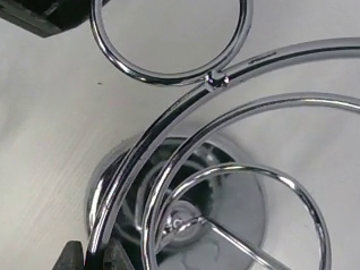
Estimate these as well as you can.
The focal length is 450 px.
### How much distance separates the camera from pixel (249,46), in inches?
The z-distance from the camera to pixel (249,46) is 15.0 inches.

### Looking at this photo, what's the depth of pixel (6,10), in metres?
The camera sees pixel (6,10) at a depth of 0.158 metres.

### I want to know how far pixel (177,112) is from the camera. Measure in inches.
Pixel (177,112) appears at a camera distance of 5.5 inches.

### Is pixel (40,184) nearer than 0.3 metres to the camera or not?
Nope.

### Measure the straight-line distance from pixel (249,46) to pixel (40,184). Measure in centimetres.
Pixel (249,46) and pixel (40,184) sit about 21.0 centimetres from each other.

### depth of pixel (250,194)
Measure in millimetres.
Pixel (250,194) sits 359 millimetres from the camera.

